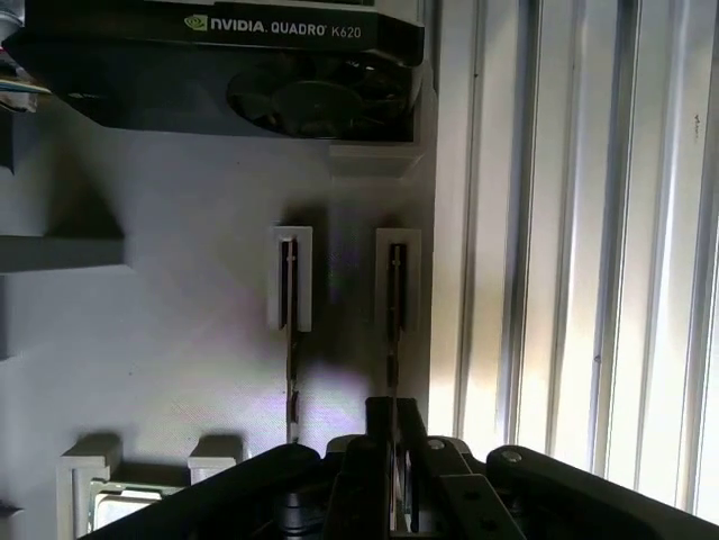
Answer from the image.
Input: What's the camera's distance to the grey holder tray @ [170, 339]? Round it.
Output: approximately 17 cm
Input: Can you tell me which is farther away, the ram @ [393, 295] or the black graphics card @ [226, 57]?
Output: the ram
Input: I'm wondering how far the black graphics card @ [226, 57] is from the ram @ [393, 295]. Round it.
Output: approximately 10 cm
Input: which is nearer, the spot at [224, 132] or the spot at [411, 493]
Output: the spot at [411, 493]
